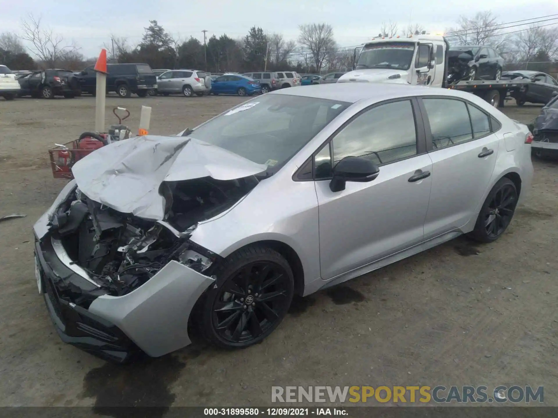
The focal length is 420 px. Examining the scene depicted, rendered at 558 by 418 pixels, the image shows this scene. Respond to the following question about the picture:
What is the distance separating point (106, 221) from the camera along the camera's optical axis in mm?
2783

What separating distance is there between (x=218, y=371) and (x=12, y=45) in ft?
199

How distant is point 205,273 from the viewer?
2473 mm

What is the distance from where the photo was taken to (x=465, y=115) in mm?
3990

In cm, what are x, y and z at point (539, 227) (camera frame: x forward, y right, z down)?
(497, 309, 22)

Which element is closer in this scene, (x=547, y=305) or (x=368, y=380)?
(x=368, y=380)

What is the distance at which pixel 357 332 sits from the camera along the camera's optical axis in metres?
3.05

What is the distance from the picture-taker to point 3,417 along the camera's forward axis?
2.30 meters

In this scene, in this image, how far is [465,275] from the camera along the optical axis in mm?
3859

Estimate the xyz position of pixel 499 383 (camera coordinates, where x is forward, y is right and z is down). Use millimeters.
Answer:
(2580, 1358, 1078)

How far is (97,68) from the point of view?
514cm

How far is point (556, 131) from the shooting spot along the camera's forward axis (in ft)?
25.8

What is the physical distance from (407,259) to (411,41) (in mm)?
9340

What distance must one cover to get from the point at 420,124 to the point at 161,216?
7.63 ft

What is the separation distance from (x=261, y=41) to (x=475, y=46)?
5607 centimetres

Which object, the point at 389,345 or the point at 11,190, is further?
the point at 11,190

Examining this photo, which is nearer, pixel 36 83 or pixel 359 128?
pixel 359 128

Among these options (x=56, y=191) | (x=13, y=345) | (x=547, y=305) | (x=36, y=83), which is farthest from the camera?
(x=36, y=83)

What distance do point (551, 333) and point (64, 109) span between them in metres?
17.9

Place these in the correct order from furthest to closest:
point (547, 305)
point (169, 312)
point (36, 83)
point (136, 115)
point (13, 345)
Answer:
point (36, 83)
point (136, 115)
point (547, 305)
point (13, 345)
point (169, 312)

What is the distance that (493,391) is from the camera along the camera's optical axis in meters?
2.53

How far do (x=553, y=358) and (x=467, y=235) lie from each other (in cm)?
184

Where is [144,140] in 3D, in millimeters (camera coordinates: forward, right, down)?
(3262, -1053, -534)
